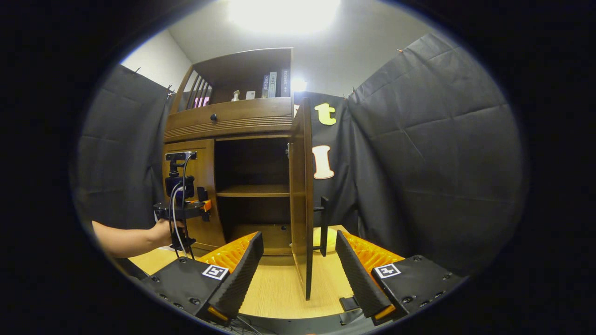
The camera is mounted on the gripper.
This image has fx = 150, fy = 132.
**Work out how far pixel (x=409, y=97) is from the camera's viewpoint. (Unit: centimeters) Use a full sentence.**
From the lens, pixel (x=409, y=97) is about 55.4 cm away.

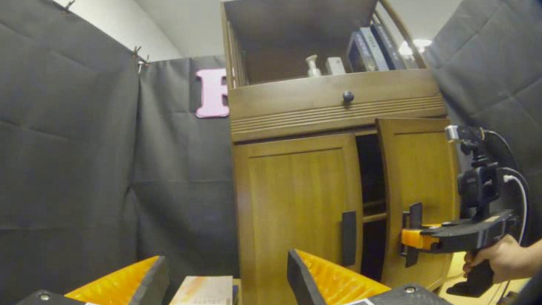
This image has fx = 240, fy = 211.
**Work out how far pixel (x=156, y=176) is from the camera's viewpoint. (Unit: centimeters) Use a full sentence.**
From the lens, pixel (x=156, y=176) is about 113.4 cm away.

